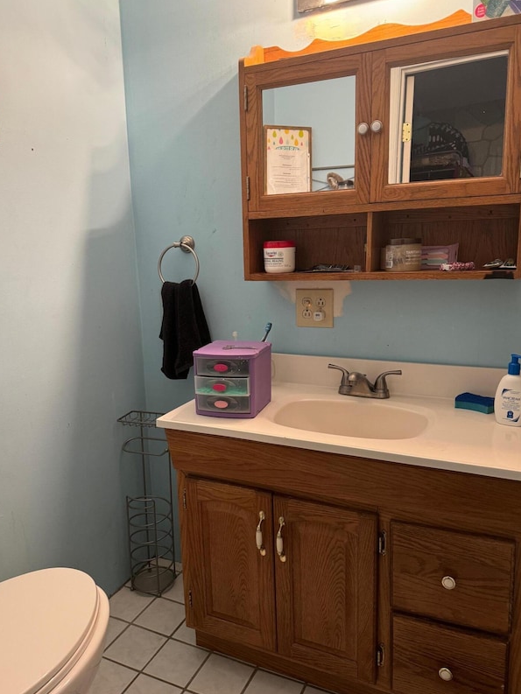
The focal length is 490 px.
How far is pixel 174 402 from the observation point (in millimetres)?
2000

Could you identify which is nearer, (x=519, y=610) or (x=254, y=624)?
(x=519, y=610)

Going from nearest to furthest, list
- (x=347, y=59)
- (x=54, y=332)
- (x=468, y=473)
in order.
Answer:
(x=468, y=473), (x=347, y=59), (x=54, y=332)

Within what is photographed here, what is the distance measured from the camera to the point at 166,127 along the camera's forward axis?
1786 millimetres

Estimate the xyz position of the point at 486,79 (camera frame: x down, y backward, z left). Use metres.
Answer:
(-0.68, -1.24, -0.57)

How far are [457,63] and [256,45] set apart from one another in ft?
2.22

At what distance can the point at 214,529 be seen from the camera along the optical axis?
58.7 inches

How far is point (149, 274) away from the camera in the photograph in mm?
1938

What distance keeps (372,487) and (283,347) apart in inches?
26.0

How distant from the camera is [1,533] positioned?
1.44 meters

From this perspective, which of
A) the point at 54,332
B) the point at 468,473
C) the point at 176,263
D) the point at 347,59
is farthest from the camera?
the point at 176,263

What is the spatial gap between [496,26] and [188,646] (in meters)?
2.02

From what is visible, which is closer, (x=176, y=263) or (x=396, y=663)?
(x=396, y=663)

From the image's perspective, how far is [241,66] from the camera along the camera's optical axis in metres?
1.44

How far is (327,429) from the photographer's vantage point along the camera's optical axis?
5.26ft

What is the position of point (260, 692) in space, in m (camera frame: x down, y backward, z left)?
(1.04, -1.49, 0.00)

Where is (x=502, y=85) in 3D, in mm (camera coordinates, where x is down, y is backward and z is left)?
(-650, -1217, -600)

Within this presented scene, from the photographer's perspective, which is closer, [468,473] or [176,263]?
[468,473]

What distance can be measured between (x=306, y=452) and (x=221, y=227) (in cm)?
90

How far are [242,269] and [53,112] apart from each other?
786mm

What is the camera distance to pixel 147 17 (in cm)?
174

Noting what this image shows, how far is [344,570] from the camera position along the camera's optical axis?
4.39ft

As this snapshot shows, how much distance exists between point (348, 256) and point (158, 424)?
31.4 inches
